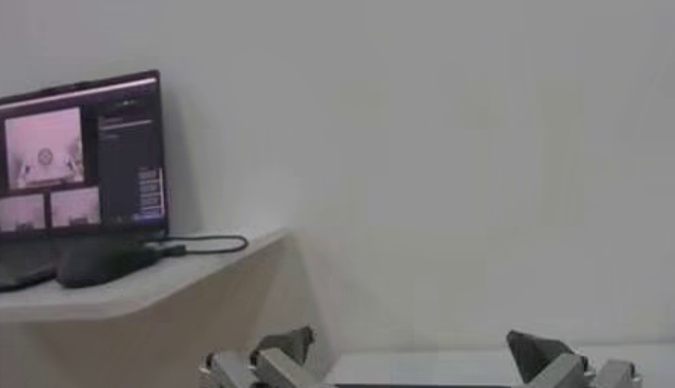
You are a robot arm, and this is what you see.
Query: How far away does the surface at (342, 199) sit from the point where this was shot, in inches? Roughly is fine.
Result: Around 29 in.
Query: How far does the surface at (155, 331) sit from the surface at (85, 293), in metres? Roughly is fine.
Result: About 0.39 m apart.
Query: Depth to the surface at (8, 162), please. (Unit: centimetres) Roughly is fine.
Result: It's 92 cm away.
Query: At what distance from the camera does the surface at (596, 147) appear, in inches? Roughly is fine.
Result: Roughly 24 in from the viewpoint.
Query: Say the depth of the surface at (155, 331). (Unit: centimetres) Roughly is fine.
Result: Looks like 88 cm.
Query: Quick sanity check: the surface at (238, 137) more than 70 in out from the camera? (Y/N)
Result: N
